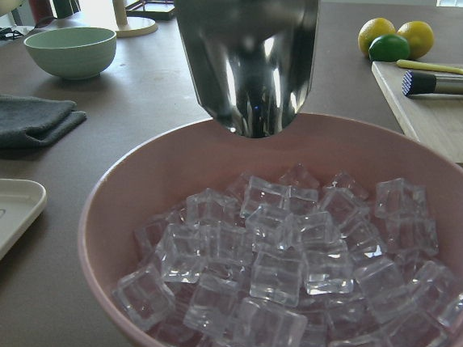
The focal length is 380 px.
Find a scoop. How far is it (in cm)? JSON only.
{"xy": [250, 48], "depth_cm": 22.5}
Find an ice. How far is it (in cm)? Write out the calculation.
Pixel: (141, 293)
Edge pixels: (128, 275), (161, 319)
Span in the image = sqrt((161 - 128)**2 + (319 - 275)**2) = 55 px
Physical span ~ 2.8 cm
Depth = focal length * physical span / span in the image = 380 * 2.8 / 55 = 19.3 cm
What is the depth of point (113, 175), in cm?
22.0
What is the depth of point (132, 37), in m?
0.803
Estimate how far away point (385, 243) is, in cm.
23.5
